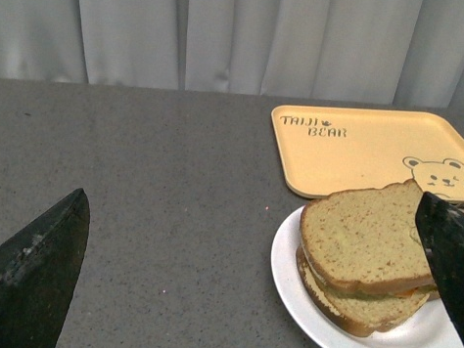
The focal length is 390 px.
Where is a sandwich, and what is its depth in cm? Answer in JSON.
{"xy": [365, 273], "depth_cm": 34.4}
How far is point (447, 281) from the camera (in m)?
0.09
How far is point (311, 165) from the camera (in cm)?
57.0
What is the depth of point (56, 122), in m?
0.63
